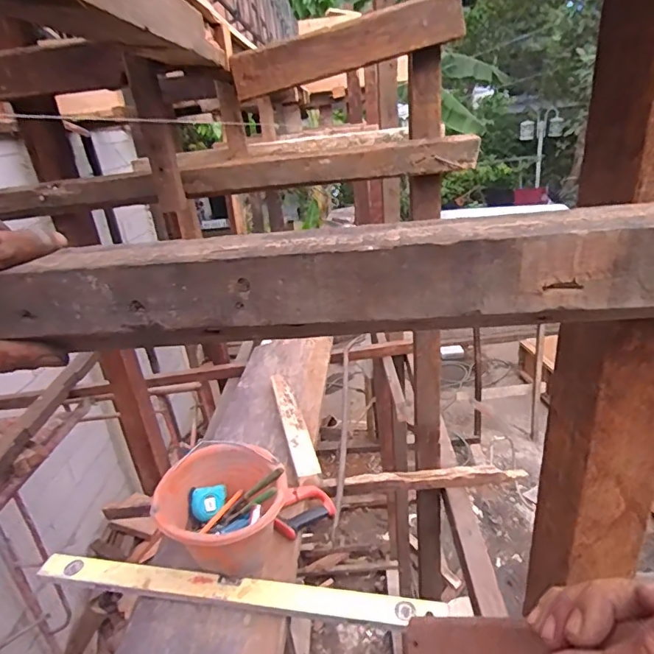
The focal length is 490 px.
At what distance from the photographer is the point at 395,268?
0.238 m

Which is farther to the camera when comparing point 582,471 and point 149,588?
point 149,588

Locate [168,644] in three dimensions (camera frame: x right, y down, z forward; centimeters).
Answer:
(-27.3, 54.7, 84.0)

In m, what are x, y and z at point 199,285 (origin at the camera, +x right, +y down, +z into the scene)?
(-0.064, -0.021, 0.246)

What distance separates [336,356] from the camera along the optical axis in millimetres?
1810

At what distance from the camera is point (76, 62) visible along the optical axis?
2.715 ft

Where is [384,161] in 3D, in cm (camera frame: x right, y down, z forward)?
(10.2, -29.4, 87.0)

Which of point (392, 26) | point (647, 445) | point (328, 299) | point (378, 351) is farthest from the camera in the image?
point (378, 351)

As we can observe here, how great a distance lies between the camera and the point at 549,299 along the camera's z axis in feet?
0.786

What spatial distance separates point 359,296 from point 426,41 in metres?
0.718

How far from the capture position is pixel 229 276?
9.54 inches

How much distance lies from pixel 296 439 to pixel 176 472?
33.6 centimetres

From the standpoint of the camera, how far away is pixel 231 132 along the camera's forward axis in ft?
4.769

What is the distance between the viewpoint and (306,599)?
0.865m

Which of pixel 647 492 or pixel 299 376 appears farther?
pixel 299 376

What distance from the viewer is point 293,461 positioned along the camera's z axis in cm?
115.7

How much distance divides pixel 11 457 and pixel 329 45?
152.0cm

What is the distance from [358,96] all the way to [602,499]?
2.685m

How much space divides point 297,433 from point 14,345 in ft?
3.432

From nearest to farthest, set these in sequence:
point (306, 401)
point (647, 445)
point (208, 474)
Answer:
point (647, 445) < point (208, 474) < point (306, 401)

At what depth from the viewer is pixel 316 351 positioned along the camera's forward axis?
1745 mm

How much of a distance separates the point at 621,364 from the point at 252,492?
805mm

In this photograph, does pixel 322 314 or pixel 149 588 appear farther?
pixel 149 588
